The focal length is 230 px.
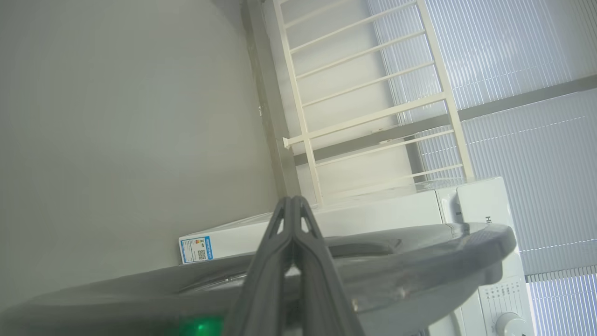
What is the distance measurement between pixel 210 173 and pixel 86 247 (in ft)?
1.237

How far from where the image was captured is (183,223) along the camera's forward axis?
0.639 m

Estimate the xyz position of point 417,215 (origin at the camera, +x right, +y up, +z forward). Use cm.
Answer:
(23.6, -10.6, 45.1)

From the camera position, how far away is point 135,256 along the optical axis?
51.4 cm

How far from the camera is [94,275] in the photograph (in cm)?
43.5

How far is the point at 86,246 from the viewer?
43.8 centimetres

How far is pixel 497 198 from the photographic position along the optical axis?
1.483 ft

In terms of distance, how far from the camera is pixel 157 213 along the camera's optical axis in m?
0.582

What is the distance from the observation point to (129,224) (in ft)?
1.705

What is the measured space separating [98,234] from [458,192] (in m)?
0.747

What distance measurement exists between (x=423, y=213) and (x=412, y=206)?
2.6 cm

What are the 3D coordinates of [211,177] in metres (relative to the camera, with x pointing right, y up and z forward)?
(-0.291, -0.052, 0.768)

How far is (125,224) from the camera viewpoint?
1.684ft

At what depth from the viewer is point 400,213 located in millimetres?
453

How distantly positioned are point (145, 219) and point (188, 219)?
12.0 centimetres

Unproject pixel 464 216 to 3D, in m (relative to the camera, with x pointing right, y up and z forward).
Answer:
(0.332, -0.109, 0.450)
